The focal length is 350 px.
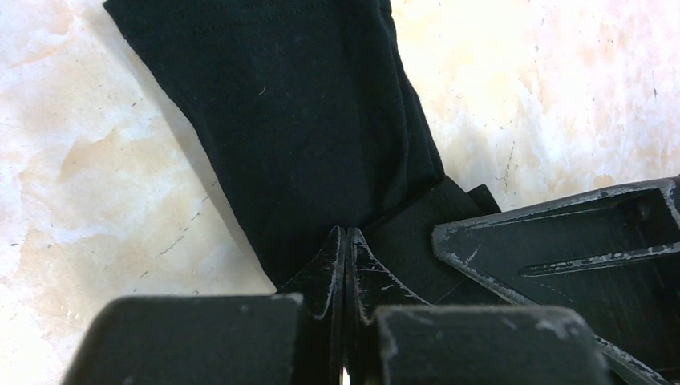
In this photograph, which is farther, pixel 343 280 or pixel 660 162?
pixel 660 162

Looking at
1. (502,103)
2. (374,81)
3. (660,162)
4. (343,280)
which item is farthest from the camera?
(660,162)

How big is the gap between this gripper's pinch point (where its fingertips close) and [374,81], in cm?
7.1

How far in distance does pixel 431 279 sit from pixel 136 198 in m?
0.122

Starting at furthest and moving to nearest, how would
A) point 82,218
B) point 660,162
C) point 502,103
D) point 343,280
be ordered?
point 660,162 > point 502,103 > point 82,218 > point 343,280

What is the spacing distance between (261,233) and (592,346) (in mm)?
122

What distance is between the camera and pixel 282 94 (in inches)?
5.47

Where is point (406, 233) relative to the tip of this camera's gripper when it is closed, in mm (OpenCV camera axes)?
(28, -1, 8)

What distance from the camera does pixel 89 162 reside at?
0.115 metres

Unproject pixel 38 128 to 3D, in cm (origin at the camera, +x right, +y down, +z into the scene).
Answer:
(-9.7, -2.0, 10.8)

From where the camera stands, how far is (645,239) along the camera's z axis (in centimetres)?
12.5

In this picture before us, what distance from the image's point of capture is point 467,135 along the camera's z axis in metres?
0.194

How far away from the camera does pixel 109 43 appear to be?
0.116 m

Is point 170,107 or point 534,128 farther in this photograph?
point 534,128

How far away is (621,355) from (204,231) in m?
0.153

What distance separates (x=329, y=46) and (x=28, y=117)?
0.359 feet

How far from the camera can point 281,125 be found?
139 millimetres

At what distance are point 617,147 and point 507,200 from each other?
0.436 feet

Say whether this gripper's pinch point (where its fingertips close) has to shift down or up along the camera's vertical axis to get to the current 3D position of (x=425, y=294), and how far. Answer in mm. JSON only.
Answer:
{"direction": "down", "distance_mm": 26}

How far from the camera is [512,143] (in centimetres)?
21.1

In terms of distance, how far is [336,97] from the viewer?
0.497ft

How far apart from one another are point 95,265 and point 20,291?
2.0 centimetres

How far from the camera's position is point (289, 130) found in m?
0.141

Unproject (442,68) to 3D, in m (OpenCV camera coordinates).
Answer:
(0.051, -0.066, 0.183)

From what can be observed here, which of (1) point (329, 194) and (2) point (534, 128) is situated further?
(2) point (534, 128)

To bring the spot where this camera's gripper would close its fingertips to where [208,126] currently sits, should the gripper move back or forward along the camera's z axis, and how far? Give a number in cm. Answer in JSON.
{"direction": "back", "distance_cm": 2.2}

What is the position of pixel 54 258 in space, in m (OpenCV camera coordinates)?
(-0.095, 0.021, 0.112)
